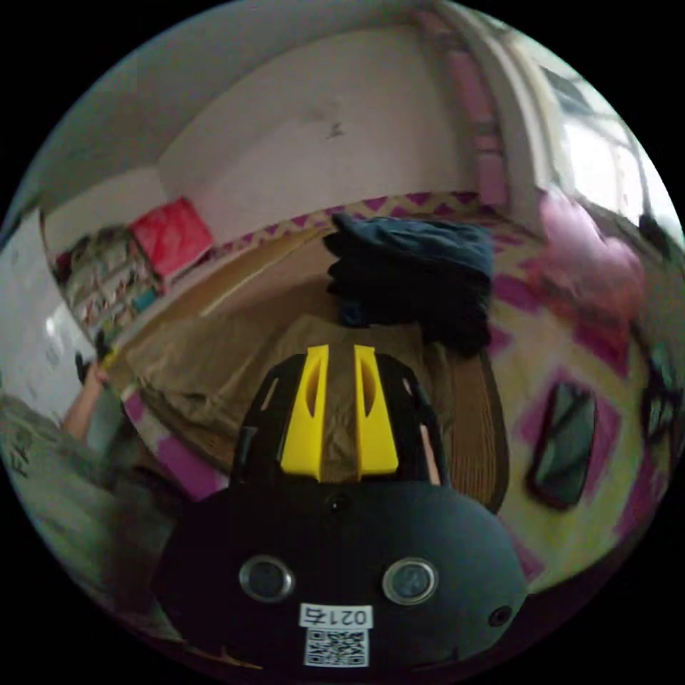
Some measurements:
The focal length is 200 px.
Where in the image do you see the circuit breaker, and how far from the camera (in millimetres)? I'd need a view that shows the circuit breaker, and this one doesn't.
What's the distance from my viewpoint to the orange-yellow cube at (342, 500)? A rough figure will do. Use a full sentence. I can't tell, because I don't see any orange-yellow cube.
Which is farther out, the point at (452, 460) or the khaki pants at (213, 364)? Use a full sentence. Comparing the khaki pants at (213, 364) and the point at (452, 460), the more distant object is the khaki pants at (213, 364).
